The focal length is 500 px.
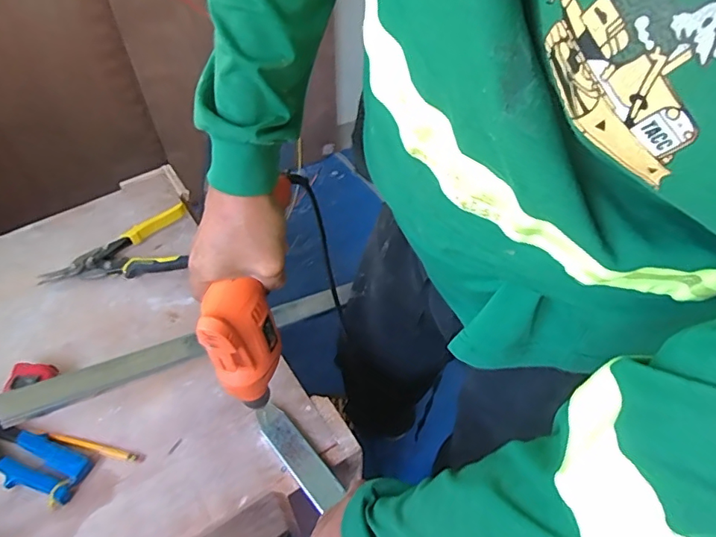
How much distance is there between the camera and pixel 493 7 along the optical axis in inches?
7.25

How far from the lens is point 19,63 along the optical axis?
1.16 meters

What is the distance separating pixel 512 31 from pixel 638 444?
6.84 inches

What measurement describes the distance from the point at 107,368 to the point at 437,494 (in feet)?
1.36

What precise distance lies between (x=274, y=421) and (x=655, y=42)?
0.57 meters

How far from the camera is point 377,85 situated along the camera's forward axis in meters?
0.31

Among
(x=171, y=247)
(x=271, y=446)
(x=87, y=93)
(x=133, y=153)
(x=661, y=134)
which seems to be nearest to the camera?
(x=661, y=134)

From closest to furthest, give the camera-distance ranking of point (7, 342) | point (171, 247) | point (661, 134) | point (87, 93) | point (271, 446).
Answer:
point (661, 134) < point (271, 446) < point (7, 342) < point (171, 247) < point (87, 93)

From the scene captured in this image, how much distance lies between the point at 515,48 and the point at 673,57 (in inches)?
2.42

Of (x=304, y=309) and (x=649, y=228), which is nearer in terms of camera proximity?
(x=649, y=228)

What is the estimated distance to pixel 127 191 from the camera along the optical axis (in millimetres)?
900

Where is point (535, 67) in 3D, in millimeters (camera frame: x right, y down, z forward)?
(71, -81, 201)

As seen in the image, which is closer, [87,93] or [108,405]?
[108,405]

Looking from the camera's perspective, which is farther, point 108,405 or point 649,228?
point 108,405

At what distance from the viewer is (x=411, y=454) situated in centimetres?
114.5

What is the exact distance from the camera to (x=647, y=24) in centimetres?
15.0

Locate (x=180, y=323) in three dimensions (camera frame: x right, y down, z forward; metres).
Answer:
(-0.264, 0.082, 0.731)

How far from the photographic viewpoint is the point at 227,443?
2.004 feet

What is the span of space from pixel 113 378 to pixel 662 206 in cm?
57.1

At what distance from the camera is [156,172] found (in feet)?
3.04

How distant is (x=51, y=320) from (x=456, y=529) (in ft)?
2.17

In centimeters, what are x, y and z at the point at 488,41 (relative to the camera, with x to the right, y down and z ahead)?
(5.0, -8.8, 19.2)

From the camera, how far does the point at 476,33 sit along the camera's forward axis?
0.635 feet
